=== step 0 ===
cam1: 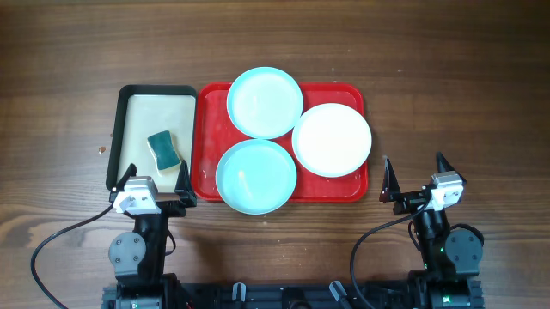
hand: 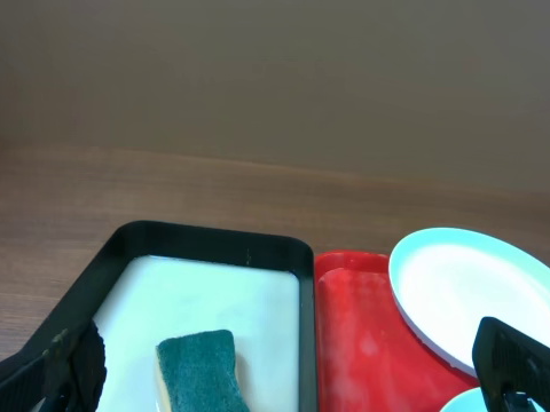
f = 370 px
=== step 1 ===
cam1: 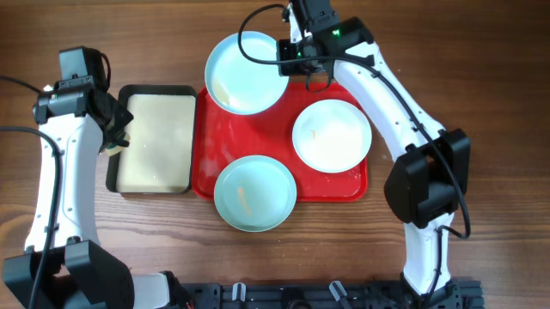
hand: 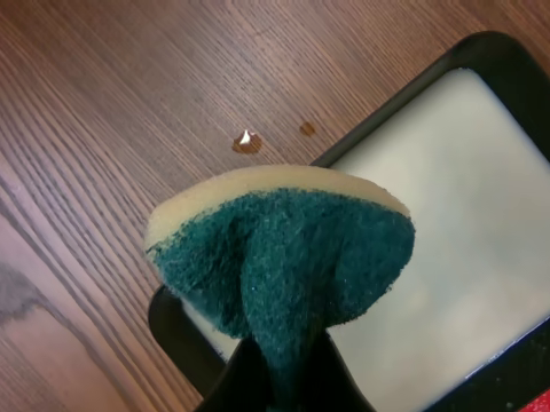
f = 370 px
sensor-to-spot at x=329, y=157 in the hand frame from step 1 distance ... 22.5 centimeters.
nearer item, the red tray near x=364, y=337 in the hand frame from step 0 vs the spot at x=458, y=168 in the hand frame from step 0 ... The red tray near x=364, y=337 in the hand frame from step 0.
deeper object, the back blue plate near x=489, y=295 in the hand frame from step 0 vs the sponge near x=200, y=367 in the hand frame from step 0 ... The back blue plate.
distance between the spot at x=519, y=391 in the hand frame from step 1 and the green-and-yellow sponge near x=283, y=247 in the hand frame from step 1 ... 22.0 centimeters.
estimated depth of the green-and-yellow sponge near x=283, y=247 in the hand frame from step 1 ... 7.6 centimeters.
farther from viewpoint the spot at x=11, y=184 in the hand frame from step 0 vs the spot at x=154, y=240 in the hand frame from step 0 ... The spot at x=11, y=184 in the hand frame from step 0.
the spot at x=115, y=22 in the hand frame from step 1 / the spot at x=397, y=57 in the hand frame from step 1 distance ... 19.6 centimeters.
